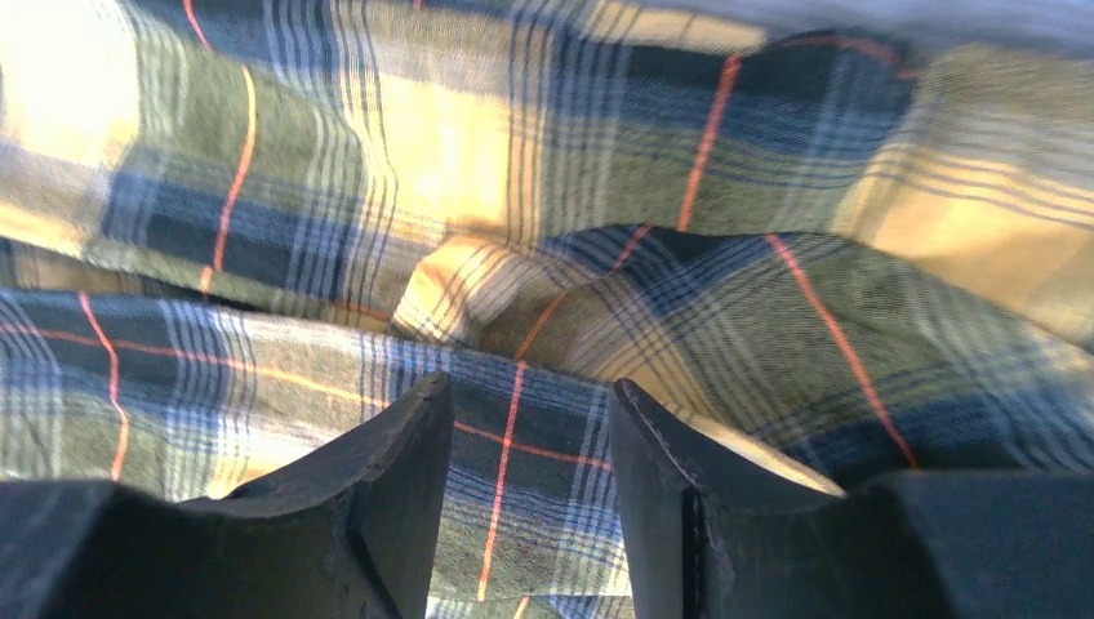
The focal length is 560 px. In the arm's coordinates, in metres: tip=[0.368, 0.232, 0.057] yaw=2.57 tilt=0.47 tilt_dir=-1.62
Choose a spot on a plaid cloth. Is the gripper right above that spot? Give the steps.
Plaid cloth: pixel (541, 196)
Going straight down, the gripper lands at: (540, 360)
Gap right in the picture ≈ -0.003 m
Gap up in the picture ≈ 0.045 m
Picture right, in the arm's axes = (cos(yaw), sin(yaw)) = (cos(2.57), sin(2.57)) = (-0.841, 0.541)
Picture up, in the arm's axes = (-sin(yaw), cos(yaw)) = (-0.541, -0.841)
Move = gap right · picture right + gap up · picture up = -0.003 · (-0.841, 0.541) + 0.045 · (-0.541, -0.841) = (-0.022, -0.039) m
Goal = tip + move = (0.368, 0.232) + (-0.022, -0.039) = (0.346, 0.193) m
Distance to move = √((-0.022)² + (-0.039)²) = 0.045 m
Lined up (within 0.02 m)? 0.045 ≥ 0.02, so no
